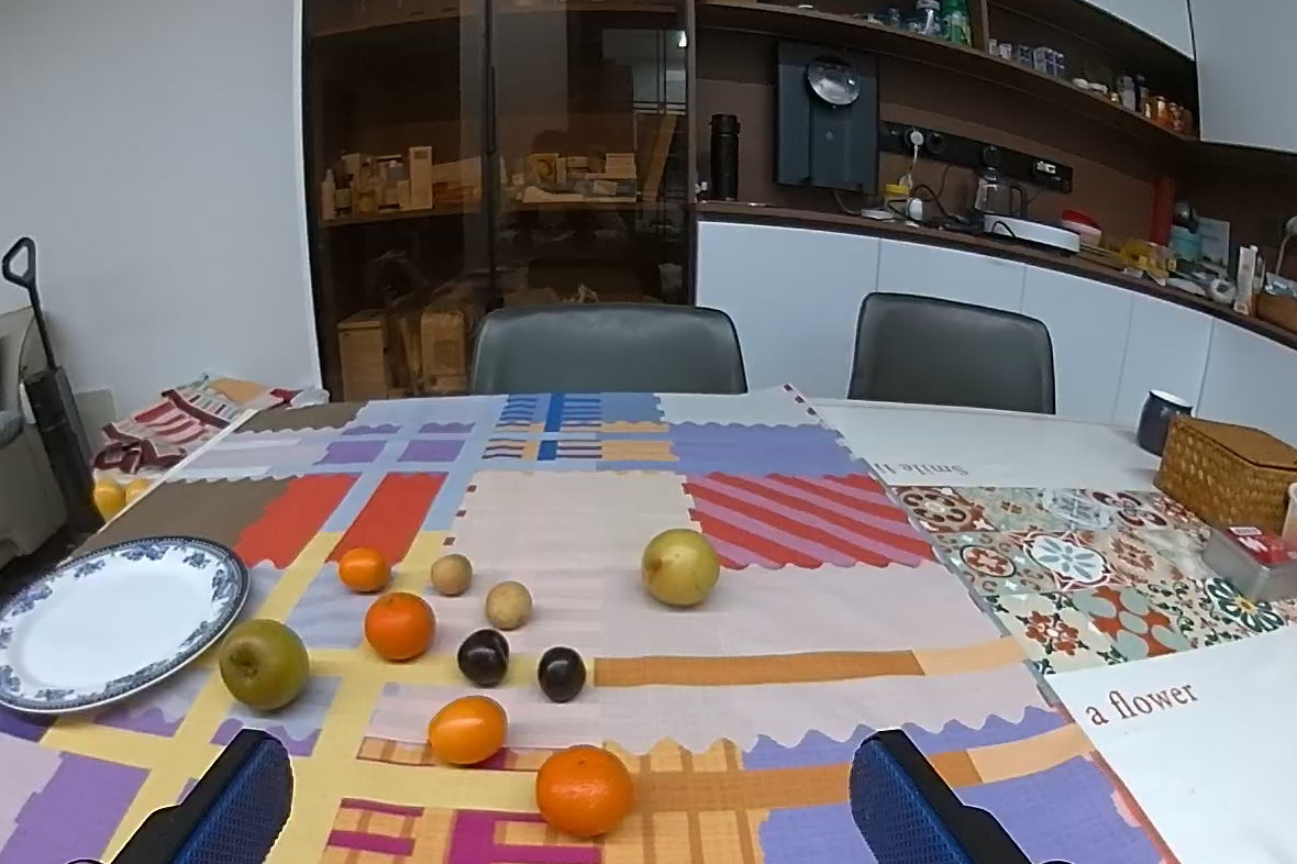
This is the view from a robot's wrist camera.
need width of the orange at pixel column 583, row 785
around 3.9 cm
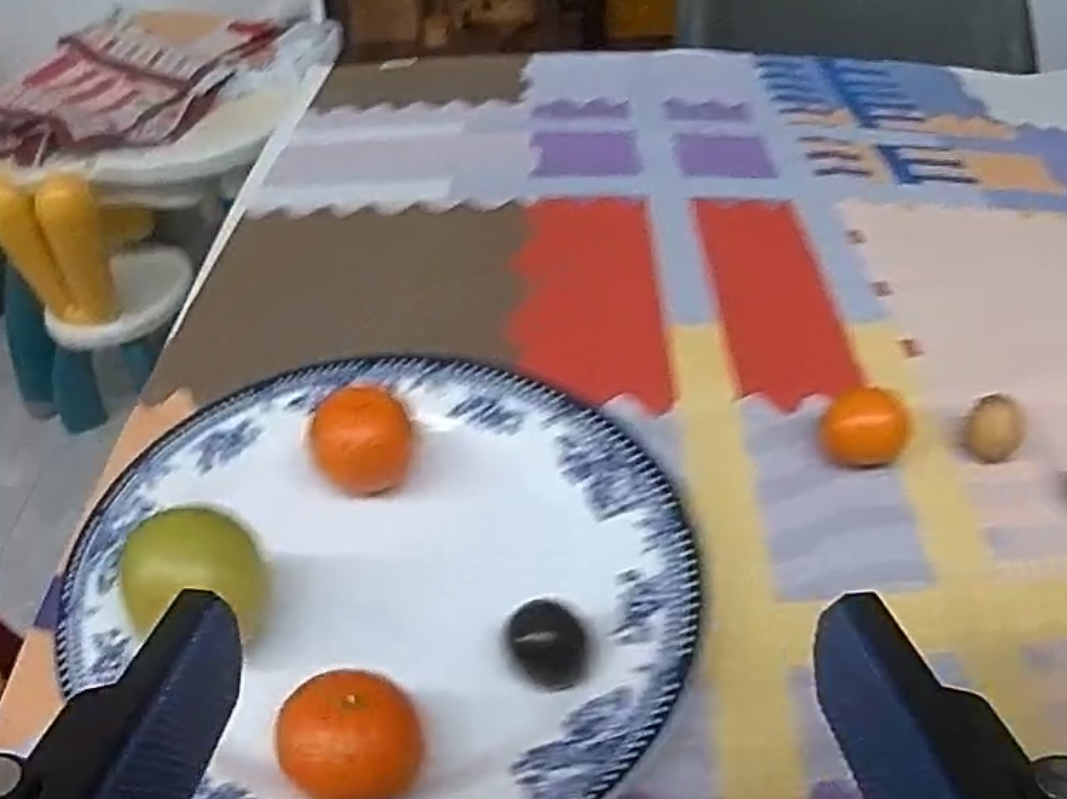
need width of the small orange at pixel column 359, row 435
around 3.8 cm
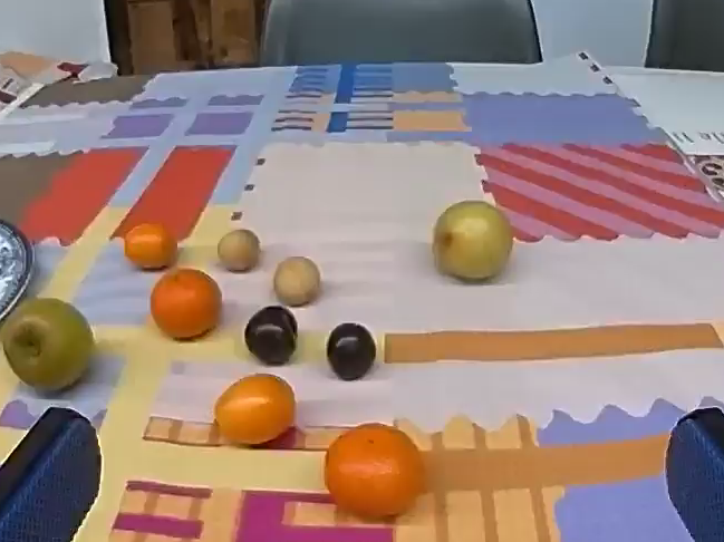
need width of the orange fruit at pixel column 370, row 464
around 3.9 cm
